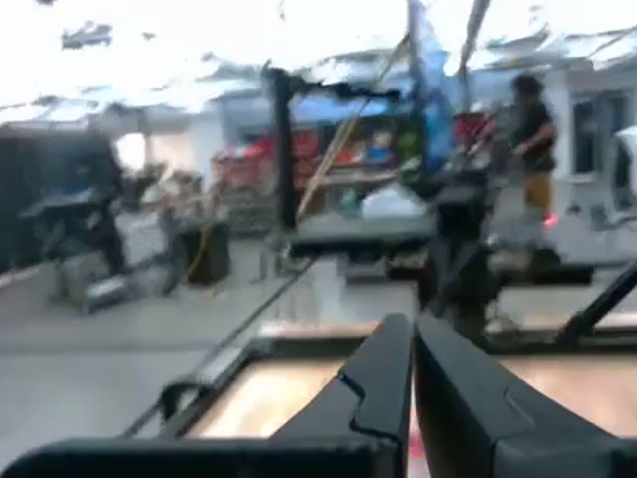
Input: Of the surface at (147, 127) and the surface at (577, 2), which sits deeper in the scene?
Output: the surface at (147, 127)
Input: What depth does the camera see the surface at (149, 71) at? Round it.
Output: approx. 441 centimeters
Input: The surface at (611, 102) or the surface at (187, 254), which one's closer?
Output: the surface at (611, 102)
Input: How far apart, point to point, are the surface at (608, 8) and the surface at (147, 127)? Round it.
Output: approx. 368 centimeters
